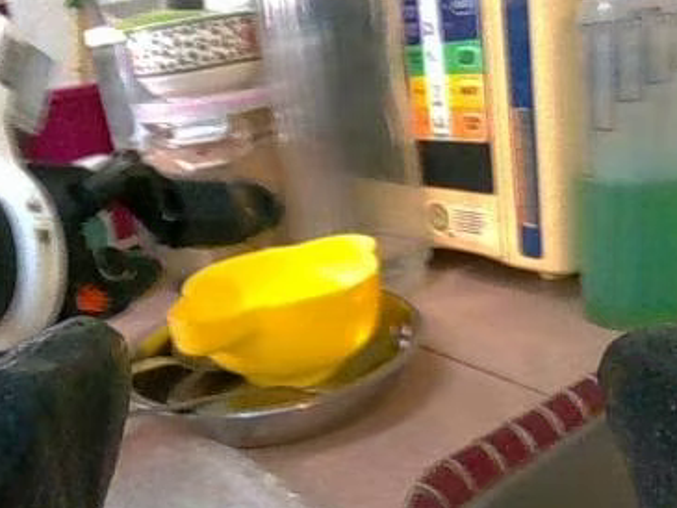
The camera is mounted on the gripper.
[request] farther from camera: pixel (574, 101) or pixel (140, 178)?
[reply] pixel (574, 101)
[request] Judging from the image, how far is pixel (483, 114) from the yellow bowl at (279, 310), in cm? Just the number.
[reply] 18.3
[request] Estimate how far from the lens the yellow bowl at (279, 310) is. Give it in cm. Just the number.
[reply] 34.6
